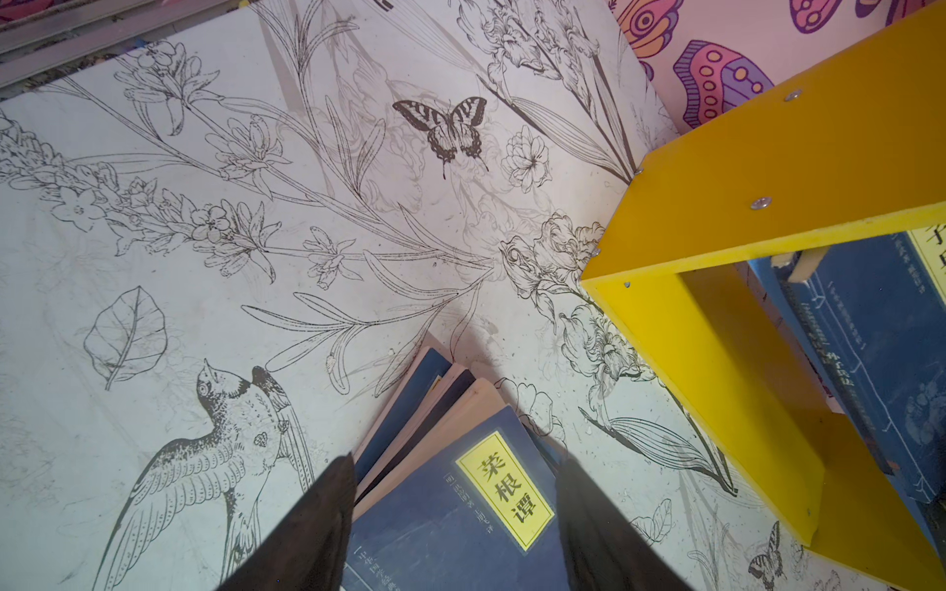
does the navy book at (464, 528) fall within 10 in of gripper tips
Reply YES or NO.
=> YES
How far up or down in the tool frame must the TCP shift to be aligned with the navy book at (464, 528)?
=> down 5.1 in
